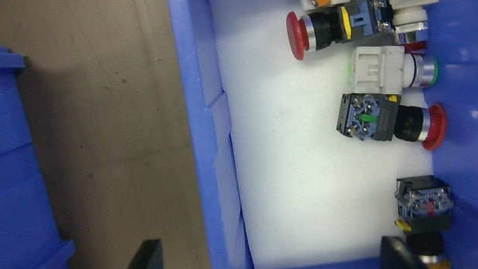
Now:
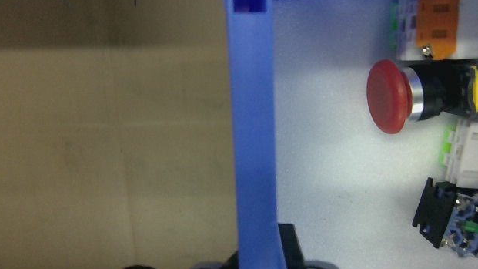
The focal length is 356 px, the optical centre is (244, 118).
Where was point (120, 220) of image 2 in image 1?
out of view
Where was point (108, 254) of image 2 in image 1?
out of view
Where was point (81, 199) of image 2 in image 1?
out of view
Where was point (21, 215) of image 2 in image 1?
out of view
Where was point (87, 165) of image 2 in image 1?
out of view
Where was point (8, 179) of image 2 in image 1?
out of view
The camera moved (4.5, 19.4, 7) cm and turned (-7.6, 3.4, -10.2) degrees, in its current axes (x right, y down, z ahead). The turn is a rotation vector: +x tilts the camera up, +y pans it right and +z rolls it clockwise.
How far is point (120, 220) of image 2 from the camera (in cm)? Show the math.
Same point in image 1: out of view, so can't triangulate
Depth: about 36.7 cm
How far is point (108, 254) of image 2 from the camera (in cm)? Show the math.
Same point in image 1: out of view, so can't triangulate
Depth: about 37.8 cm
